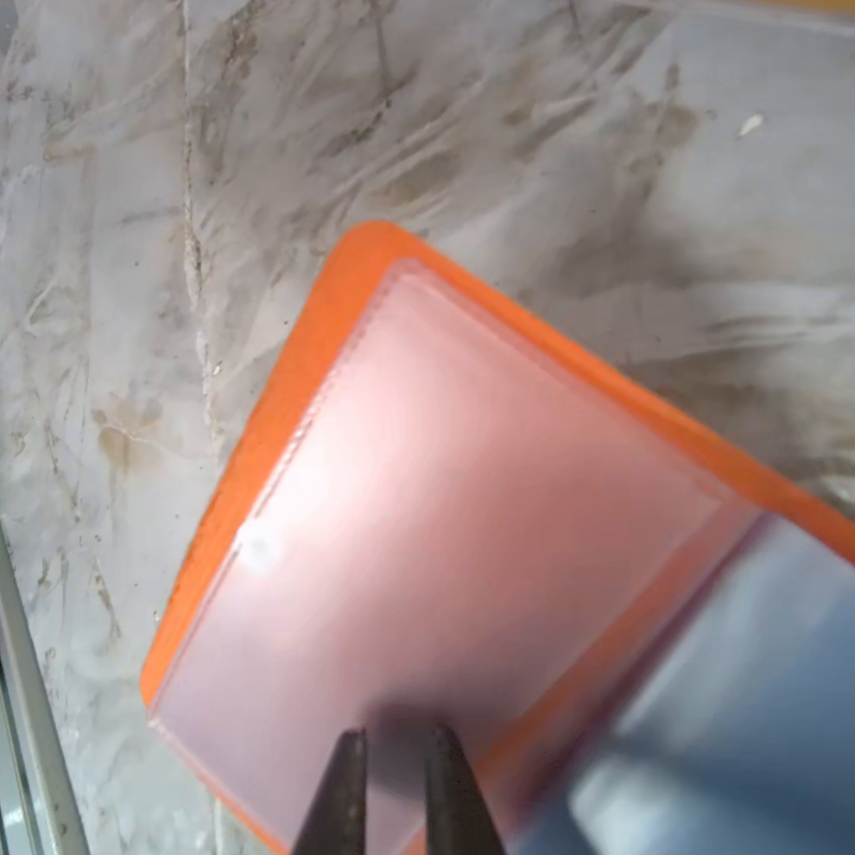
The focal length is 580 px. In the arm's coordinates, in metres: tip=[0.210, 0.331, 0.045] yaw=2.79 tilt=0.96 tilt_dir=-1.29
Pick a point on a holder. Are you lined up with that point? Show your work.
Holder: at (458, 501)
Where the gripper would land if lowered vertically: (392, 762)
Error right in the picture ≈ 0.019 m
Error up in the picture ≈ 0.037 m
Picture right, in the arm's axes = (cos(yaw), sin(yaw)) = (cos(2.79), sin(2.79)) = (-0.939, 0.344)
Picture up, in the arm's axes = (-sin(yaw), cos(yaw)) = (-0.344, -0.939)
Move = error right × picture right + error up × picture up = 0.019 × (-0.939, 0.344) + 0.037 × (-0.344, -0.939) = (-0.031, -0.028) m
Target = tip + move = (0.210, 0.331) + (-0.031, -0.028) = (0.179, 0.303) m
Distance to move = √((-0.031)² + (-0.028)²) = 0.042 m
Lined up (within 0.02 m)? 0.042 ≥ 0.02, so no
